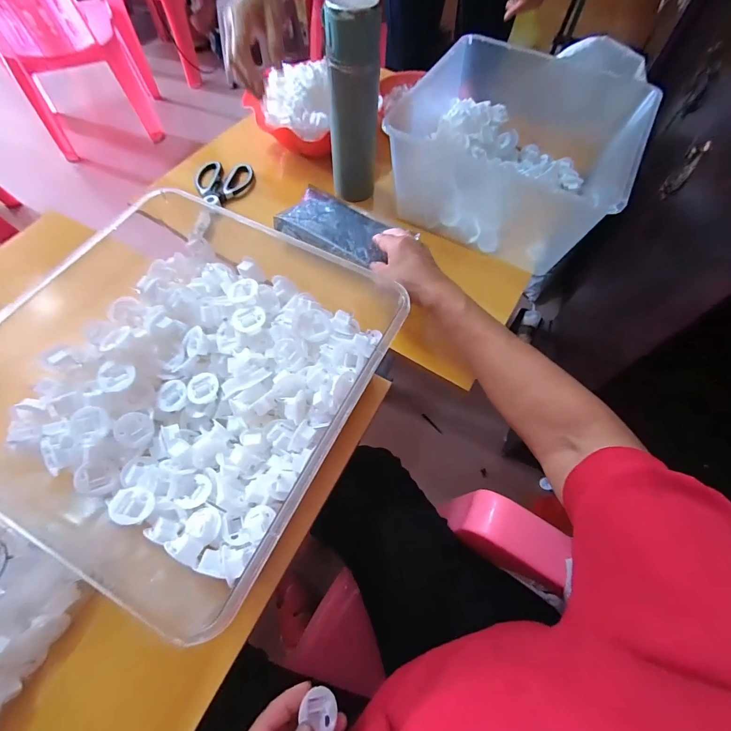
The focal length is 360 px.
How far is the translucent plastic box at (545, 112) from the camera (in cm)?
54.1
